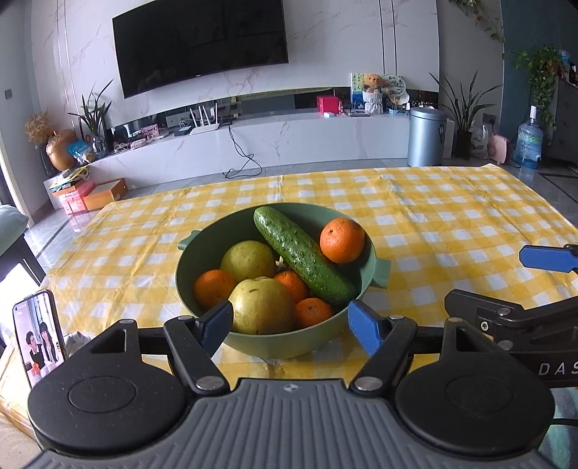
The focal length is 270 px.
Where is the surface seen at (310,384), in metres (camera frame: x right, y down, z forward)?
(0.005, 0.036, 0.060)

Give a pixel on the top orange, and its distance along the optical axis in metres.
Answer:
[342,240], 0.256 metres

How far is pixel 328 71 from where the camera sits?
1608 mm

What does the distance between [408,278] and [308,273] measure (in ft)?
0.467

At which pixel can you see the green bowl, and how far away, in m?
[202, 253], 0.298 m

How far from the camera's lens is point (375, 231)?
1.342 feet

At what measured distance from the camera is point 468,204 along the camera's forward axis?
0.453 metres

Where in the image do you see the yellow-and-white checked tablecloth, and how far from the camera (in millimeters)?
(434,217), 429 millimeters

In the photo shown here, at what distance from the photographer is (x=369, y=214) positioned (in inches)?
17.67

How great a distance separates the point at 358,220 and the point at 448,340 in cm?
37.1

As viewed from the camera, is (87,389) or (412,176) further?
(412,176)

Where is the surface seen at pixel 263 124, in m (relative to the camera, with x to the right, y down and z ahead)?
(-0.169, -0.741, 1.596)

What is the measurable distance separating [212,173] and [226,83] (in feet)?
2.167

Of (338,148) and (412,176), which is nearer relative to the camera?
(412,176)

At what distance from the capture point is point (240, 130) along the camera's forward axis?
1.606 m

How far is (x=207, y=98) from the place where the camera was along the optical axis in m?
1.676

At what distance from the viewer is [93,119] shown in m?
1.533

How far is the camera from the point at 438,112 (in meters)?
1.399

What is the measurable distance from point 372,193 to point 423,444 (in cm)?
50.5

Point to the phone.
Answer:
(39, 337)

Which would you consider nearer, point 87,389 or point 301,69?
point 87,389
